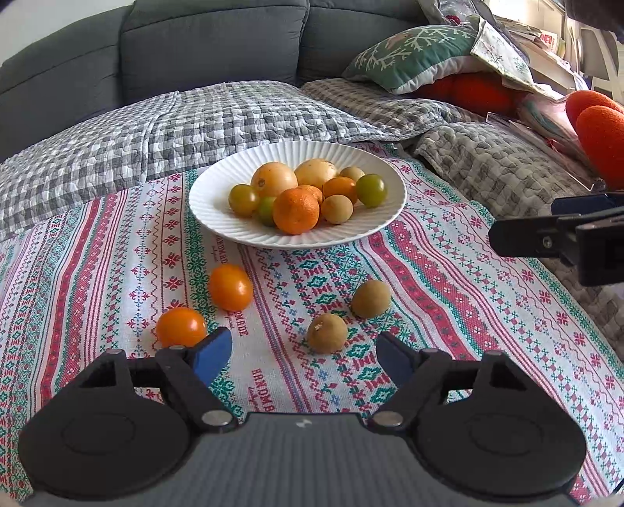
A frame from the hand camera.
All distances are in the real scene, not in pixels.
spatial distance point (218, 193) to point (282, 18): 30 in
nearer item, point (282, 18) vs point (218, 193): Point (218, 193)
viewer distance to point (362, 146): 17 in
